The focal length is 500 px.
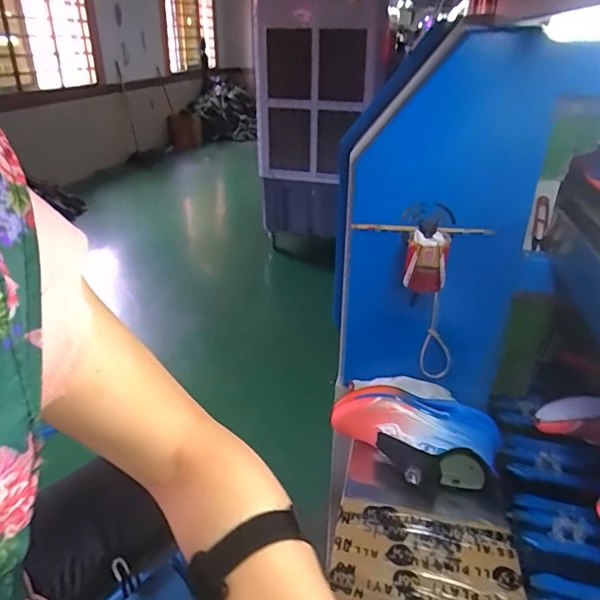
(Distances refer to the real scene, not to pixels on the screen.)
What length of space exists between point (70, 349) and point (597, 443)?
0.900 metres

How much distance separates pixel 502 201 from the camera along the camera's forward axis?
1.148 meters

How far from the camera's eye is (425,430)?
2.567 ft

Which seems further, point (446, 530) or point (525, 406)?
point (525, 406)

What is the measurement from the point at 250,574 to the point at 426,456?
1.692ft

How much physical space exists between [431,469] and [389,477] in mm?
91

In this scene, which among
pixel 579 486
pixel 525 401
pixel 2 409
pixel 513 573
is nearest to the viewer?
pixel 2 409

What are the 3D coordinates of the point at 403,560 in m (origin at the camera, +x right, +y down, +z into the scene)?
(0.137, 0.343, 0.664)

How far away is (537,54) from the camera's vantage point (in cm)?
67.2

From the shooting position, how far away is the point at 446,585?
0.631m

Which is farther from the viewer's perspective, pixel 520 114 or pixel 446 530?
pixel 520 114

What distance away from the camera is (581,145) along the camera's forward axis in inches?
30.95

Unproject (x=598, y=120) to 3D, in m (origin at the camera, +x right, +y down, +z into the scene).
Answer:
(0.434, -0.260, 0.732)

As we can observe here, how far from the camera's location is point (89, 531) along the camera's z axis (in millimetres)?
835

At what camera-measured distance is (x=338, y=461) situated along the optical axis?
33.75 inches

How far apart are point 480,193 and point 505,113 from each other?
0.300m

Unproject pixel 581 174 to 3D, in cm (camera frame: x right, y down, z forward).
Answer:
(45.9, -20.5, 82.1)

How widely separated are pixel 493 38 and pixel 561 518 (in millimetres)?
711

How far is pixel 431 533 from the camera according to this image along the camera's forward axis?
0.695m

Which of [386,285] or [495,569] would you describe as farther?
[386,285]

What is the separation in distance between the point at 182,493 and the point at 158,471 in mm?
23

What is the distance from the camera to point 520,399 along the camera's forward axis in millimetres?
990

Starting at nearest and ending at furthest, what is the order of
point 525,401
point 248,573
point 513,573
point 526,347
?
point 248,573, point 513,573, point 526,347, point 525,401
